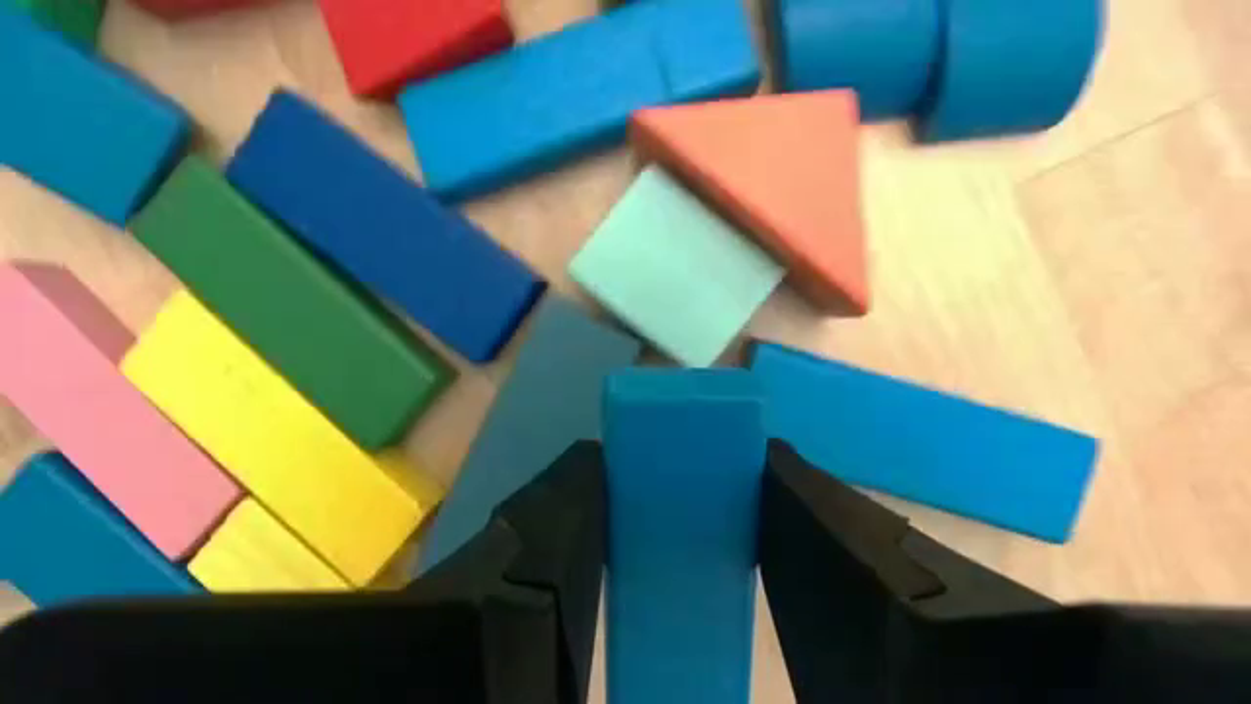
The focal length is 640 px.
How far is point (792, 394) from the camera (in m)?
0.134
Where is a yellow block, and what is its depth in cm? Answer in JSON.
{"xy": [333, 489], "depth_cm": 14.3}
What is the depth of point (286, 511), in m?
0.144
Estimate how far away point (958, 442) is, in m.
0.133
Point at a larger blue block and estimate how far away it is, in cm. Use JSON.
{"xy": [92, 133], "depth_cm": 13.8}
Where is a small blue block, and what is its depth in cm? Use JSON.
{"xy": [75, 556], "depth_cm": 14.9}
